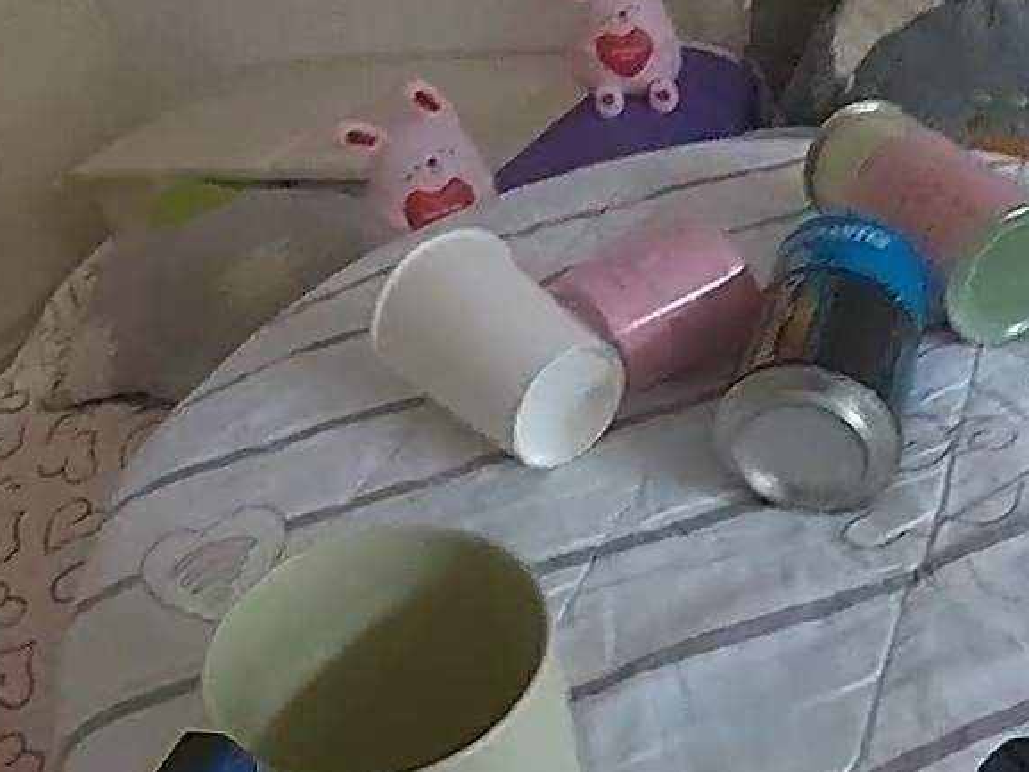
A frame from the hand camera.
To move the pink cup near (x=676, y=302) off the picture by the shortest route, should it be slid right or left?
right
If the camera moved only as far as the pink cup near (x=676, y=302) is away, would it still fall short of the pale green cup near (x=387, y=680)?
no
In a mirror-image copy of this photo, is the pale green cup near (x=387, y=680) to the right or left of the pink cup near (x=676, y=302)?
right
